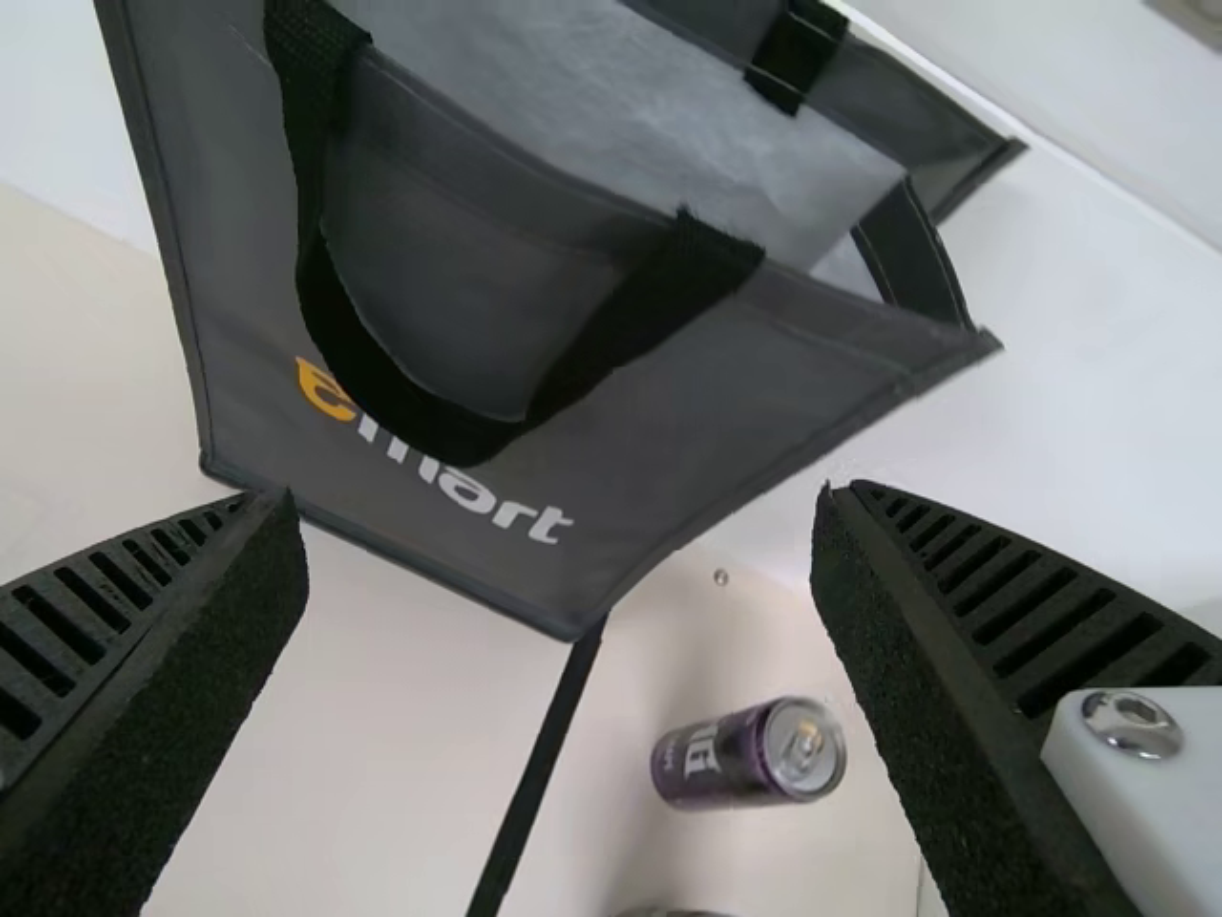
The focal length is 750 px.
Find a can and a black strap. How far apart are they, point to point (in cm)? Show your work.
Can: pixel (774, 753), depth ~ 41.2 cm
Black strap: pixel (799, 46), depth ~ 27.9 cm
Gap in the image plane ~ 31.8 cm
Depth gap = 41.2 - 27.9 = 13.3 cm
Distance = sqrt(gap in the image plane**2 + depth gap**2) = sqrt(31.8**2 + 13.3**2) = 34.5 cm
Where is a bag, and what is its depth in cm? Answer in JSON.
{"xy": [527, 373], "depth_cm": 27.0}
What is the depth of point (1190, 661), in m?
0.072
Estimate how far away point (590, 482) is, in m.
0.336
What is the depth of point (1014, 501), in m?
0.466
